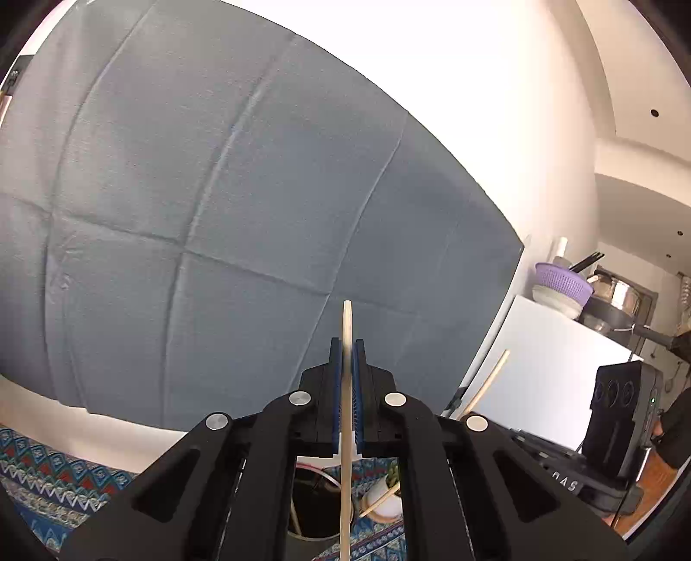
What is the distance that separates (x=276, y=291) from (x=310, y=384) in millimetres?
262

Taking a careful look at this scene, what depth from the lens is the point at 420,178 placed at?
1.296ft

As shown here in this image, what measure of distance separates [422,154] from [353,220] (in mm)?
165

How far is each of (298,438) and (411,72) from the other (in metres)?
0.466

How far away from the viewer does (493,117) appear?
43.4 cm

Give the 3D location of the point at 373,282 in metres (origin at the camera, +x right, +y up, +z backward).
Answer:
(0.046, -0.002, -0.417)

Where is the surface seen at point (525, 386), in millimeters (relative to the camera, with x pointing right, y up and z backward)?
(556, -321, -634)

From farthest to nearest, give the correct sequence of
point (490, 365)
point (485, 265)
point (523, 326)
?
point (490, 365)
point (523, 326)
point (485, 265)

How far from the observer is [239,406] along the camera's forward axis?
37.0 centimetres

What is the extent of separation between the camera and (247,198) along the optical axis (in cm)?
28.2

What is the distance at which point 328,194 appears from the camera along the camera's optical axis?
1.086 feet

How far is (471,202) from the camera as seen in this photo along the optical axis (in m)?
0.480

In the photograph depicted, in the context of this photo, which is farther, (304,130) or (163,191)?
(304,130)

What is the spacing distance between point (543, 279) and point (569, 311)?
0.136 m

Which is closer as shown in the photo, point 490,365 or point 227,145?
point 227,145

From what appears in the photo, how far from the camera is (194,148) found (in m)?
0.231

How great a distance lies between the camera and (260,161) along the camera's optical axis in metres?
0.274
